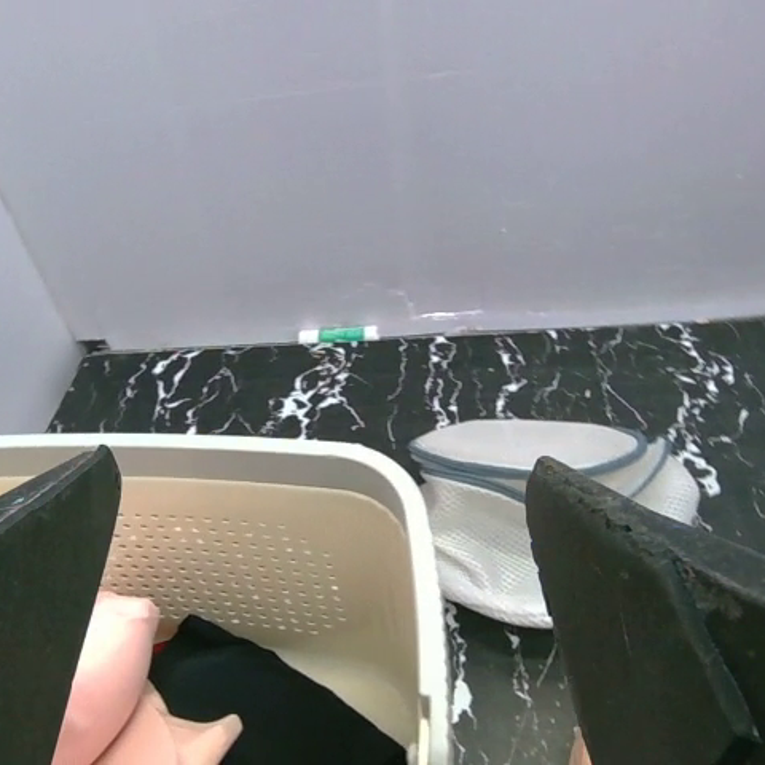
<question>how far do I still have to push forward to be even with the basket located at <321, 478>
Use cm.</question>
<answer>9.1cm</answer>
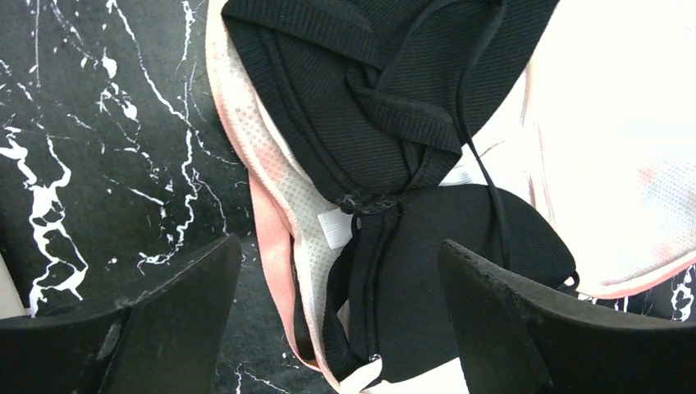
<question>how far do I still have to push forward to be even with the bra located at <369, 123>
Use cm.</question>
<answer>6.0cm</answer>
